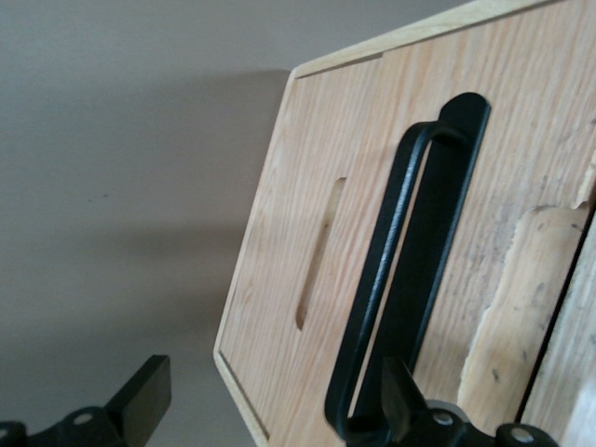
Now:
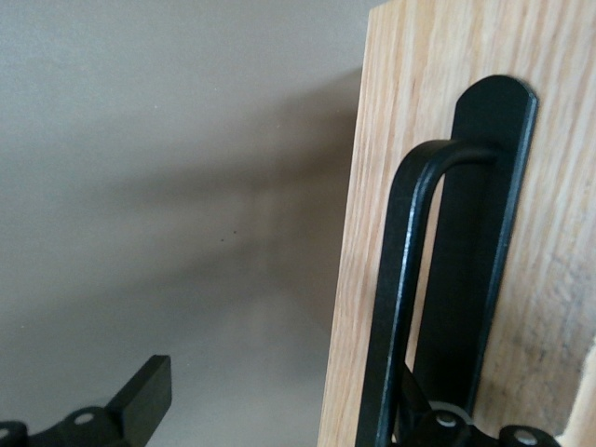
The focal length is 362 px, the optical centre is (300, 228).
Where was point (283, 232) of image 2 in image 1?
[158, 210]
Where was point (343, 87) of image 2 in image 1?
[243, 81]
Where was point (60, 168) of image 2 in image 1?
out of view
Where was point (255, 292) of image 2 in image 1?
[115, 269]
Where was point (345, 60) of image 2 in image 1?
[249, 58]
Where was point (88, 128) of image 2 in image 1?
out of view
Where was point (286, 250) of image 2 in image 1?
[158, 230]
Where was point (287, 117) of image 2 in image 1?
[180, 94]
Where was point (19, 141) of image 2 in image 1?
out of view
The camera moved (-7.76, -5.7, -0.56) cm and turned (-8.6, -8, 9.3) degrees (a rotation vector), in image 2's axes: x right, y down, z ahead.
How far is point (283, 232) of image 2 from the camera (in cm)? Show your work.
Same point in image 1: (158, 210)
Lens distortion: small
Without the rotation = (158, 210) rotated by (8.6, 8, -9.3) degrees = (207, 176)
Disparity in x = 207 - 283 = -76 px
Pixels from centre = 207 - 300 = -93 px
Depth = (focal length * move right - pixels from centre * move ahead) / disparity = (362 * (-7.76) - (-93) * (-0.56)) / (-76) = (-2809.12 - 52.08) / (-76) = -2861.2 / (-76) = 37.6 cm
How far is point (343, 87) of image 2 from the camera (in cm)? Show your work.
Same point in image 1: (243, 81)
Lens distortion: small
Without the rotation = (243, 81) rotated by (8.6, 8, -9.3) degrees = (263, 25)
Disparity in x = 263 - 343 = -80 px
Pixels from centre = 263 - 300 = -37 px
Depth = (focal length * move right - pixels from centre * move ahead) / disparity = (362 * (-7.76) - (-37) * (-0.56)) / (-80) = (-2809.12 - 20.72) / (-80) = -2829.84 / (-80) = 35.4 cm
